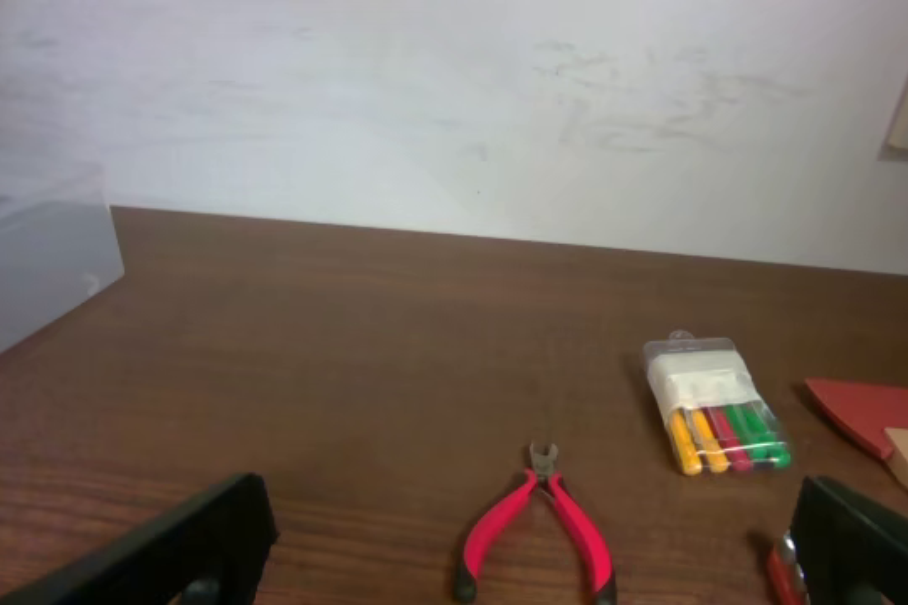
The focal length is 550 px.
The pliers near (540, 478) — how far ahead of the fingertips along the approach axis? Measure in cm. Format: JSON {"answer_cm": 17}
